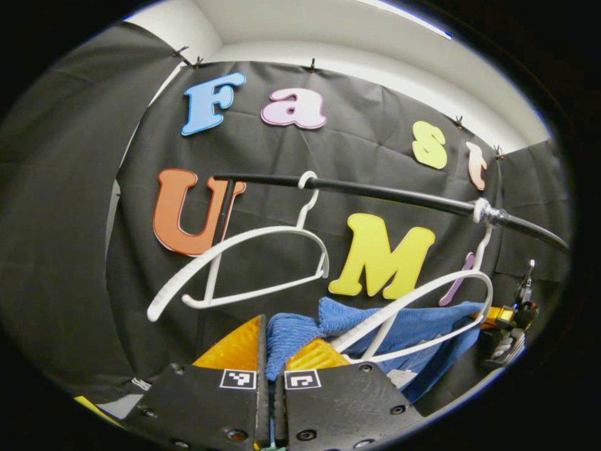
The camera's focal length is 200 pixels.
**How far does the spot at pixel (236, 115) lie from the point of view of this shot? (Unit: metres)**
Approximately 0.548 m

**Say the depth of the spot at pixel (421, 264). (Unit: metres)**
Approximately 0.564 m

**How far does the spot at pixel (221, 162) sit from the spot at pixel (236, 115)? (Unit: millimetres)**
Approximately 199 mm

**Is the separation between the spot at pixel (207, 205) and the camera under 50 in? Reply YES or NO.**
YES

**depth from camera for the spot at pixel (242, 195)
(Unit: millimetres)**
Approximately 555 mm

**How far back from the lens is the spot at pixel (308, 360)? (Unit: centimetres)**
Approximately 7.6 cm

